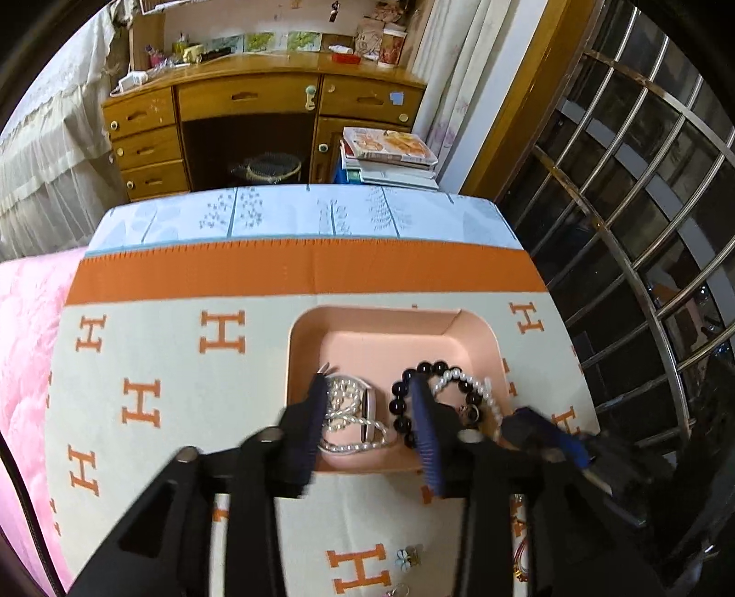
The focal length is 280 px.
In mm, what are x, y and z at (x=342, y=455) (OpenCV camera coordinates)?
(-18, 113, 201)

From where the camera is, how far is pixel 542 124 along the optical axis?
1.812 feet

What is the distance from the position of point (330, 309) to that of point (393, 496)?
0.162 meters

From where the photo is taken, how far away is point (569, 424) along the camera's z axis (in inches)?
9.82

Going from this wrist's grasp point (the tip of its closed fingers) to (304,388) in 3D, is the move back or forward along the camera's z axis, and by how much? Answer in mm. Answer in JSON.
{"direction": "forward", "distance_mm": 79}

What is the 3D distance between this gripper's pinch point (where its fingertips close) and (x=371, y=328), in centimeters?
12.7

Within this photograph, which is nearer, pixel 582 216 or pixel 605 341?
pixel 605 341

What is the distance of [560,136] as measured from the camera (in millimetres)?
518

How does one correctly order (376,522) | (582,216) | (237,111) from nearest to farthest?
(376,522), (582,216), (237,111)

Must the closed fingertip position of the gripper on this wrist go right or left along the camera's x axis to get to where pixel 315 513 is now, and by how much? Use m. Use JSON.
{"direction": "left", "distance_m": 0.038}

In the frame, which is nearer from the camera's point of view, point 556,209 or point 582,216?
point 582,216

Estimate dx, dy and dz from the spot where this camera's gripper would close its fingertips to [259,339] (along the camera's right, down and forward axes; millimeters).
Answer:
(-95, -10, 111)

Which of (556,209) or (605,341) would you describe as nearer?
(605,341)

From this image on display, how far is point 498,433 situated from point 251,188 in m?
0.416

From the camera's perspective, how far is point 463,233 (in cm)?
37.5

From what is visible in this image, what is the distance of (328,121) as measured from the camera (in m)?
0.791

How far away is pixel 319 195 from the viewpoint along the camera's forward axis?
361 mm

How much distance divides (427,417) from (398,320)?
158 millimetres

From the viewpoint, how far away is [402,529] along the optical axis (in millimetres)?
177

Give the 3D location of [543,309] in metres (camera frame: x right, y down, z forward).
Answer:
(0.243, -0.003, 0.330)

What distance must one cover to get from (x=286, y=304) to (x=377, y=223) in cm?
16.4

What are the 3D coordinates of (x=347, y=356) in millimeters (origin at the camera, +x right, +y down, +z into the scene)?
(-16, 40, 248)

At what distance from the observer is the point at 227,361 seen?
225mm

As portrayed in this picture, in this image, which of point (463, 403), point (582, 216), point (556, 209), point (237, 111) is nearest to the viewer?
point (463, 403)

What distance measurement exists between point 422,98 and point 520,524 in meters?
1.078

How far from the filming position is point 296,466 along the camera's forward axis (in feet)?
0.208

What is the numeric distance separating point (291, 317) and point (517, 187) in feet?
2.676
